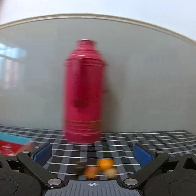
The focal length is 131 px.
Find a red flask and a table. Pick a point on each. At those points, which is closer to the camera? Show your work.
Red flask: at (85, 93), depth ≈ 39.0 cm
Table: at (171, 141), depth ≈ 45.6 cm
Comparison: 39.0 < 45.6
Closer: red flask
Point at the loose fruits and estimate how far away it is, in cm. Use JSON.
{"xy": [105, 164], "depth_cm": 27.0}
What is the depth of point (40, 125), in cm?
54.9
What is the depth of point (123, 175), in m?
0.263
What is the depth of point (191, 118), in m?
0.594
